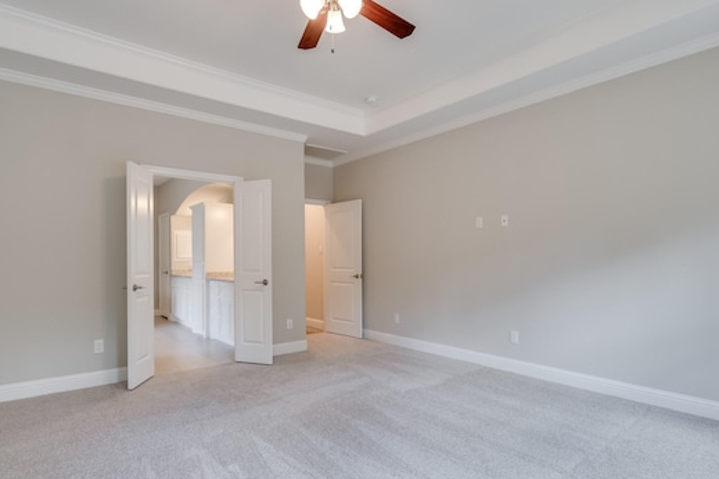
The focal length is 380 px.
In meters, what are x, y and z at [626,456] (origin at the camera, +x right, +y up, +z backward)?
(1.72, -1.39, -2.39)

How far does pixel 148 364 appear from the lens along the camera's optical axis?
13.0 ft

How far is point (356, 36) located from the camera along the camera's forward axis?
11.4 feet

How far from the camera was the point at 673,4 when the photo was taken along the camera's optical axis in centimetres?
285

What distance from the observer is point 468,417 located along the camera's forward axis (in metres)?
2.97

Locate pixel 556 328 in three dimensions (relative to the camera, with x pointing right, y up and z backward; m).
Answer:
(1.98, -0.90, -3.81)

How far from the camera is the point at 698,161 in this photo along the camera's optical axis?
308cm

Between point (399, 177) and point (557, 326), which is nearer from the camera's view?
point (557, 326)

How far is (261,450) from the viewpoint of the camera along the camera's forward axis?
2460 millimetres

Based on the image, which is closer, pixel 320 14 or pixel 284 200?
pixel 320 14

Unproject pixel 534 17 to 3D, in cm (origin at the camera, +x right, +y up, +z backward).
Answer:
(143, 180, -324)

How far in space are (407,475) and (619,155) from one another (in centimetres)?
322

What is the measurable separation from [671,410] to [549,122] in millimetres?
2803

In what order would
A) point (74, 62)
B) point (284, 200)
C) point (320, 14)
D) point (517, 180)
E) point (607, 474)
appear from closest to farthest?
point (607, 474) → point (320, 14) → point (74, 62) → point (517, 180) → point (284, 200)

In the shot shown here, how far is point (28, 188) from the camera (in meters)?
3.57

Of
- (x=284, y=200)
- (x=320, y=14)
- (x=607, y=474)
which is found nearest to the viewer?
(x=607, y=474)

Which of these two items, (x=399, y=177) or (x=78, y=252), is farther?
(x=399, y=177)

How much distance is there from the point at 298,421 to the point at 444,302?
8.47ft

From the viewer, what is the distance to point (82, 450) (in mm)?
2461

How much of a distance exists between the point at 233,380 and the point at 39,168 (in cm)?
272

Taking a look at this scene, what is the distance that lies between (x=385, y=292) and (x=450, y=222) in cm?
152

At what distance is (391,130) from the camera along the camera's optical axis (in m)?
5.13

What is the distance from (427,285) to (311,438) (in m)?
2.87
